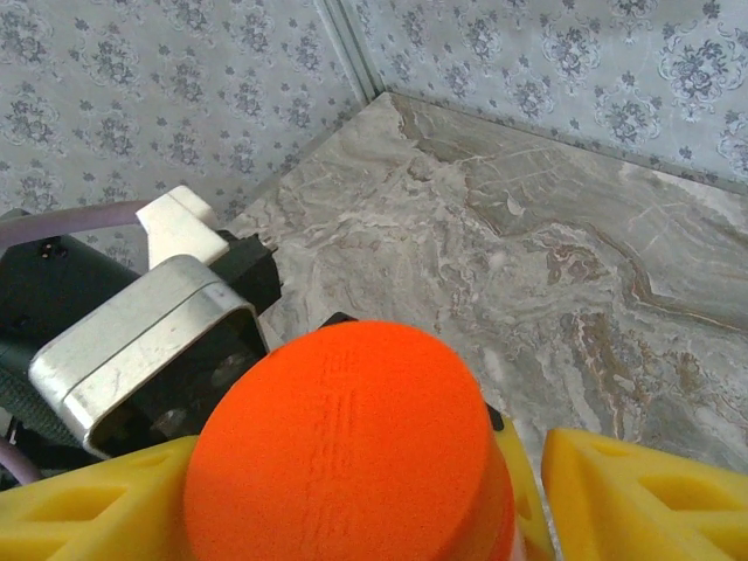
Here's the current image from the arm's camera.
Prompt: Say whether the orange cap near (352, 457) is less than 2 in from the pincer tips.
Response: Yes

